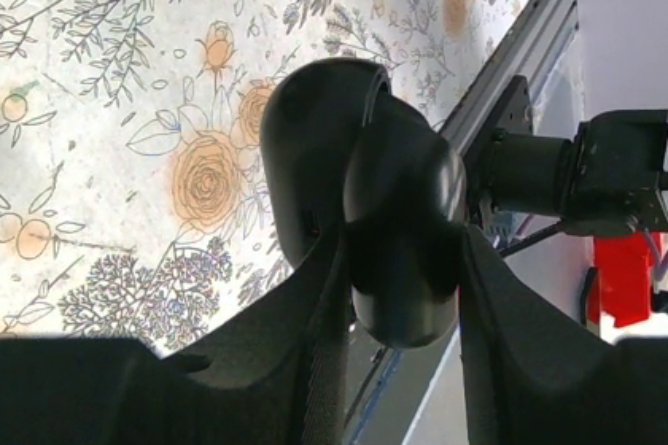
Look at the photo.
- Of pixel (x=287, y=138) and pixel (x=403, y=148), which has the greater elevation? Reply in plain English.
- It's pixel (x=403, y=148).
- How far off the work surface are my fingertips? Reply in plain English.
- I'd estimate 14 centimeters.
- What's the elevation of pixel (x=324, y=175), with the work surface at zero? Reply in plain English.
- Its height is 13 centimeters.
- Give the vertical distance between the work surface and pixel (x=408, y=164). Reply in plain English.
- Its height is 15 centimeters.
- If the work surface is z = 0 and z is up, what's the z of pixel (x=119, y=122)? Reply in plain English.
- It's 0 centimeters up.
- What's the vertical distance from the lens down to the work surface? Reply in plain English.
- The camera is at 20 centimeters.
